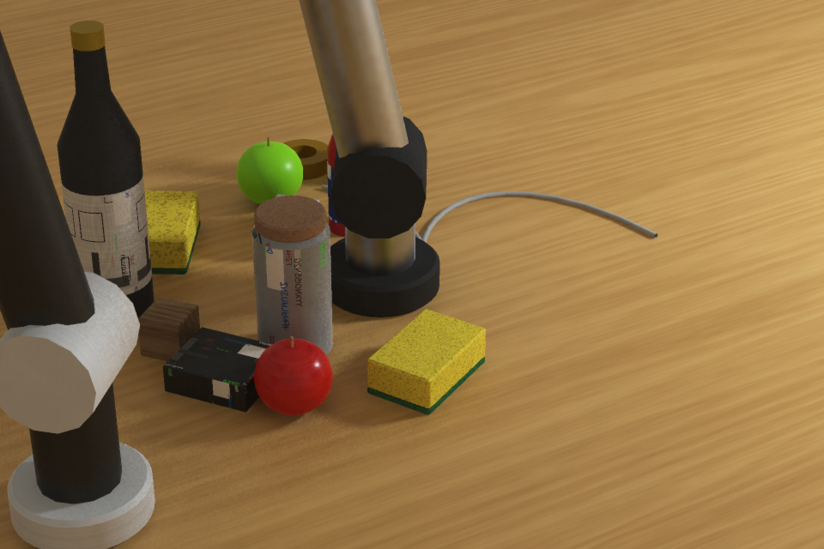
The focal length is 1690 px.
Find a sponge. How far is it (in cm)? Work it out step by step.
Pixel: (426, 361)
Opposite edges: (399, 332), (454, 390)
Size in the image = sqrt((454 - 399)^2 + (390 - 332)^2) = 80 px
True size: about 7.6 cm
Depth = focal length * true size / size in the image = 1690 * 7.6 / 80 = 160.6 cm
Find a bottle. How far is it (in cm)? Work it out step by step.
Pixel: (104, 175)
Opposite edges: (61, 175), (142, 165)
Size in the image = sqrt((142 - 61)^2 + (175 - 165)^2) = 82 px
True size: about 7.4 cm
Depth = focal length * true size / size in the image = 1690 * 7.4 / 82 = 152.5 cm
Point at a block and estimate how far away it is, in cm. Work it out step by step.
Pixel: (166, 328)
Opposite edges: (161, 359), (173, 300)
Size in the image = sqrt((173 - 161)^2 + (359 - 300)^2) = 60 px
True size: about 5.7 cm
Depth = focal length * true size / size in the image = 1690 * 5.7 / 60 = 160.6 cm
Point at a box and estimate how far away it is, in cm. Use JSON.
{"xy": [215, 369], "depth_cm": 153.2}
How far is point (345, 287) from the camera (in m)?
1.651
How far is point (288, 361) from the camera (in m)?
1.486
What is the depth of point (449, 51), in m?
2.217
